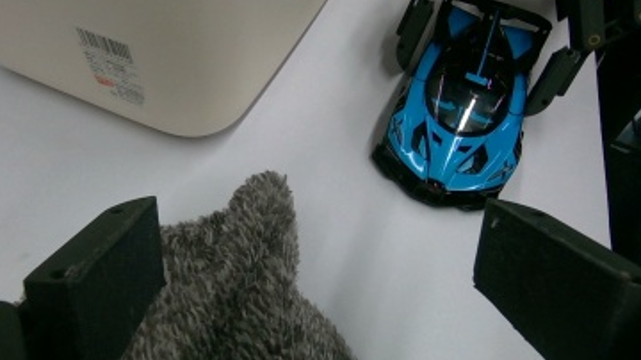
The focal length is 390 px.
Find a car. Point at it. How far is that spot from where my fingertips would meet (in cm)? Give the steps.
Where the fingertips would meet: at (317, 216), depth ~ 11.4 cm
Car: at (446, 152), depth ~ 19.2 cm
Ahead = object depth - fingertip depth = 19.2 - 11.4 = 7.8 cm
Right of the fingertips ~ 7.1 cm
Down from the fingertips ~ -2.7 cm
Total distance = sqrt(ahead**2 + right**2 + down**2) = sqrt(7.8**2 + 7.1**2 + (-2.7)**2) = 10.9 cm
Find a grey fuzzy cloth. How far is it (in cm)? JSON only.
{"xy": [235, 344], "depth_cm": 11.3}
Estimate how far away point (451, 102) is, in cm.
20.6
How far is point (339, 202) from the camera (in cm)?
19.6
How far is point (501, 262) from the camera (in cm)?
8.9
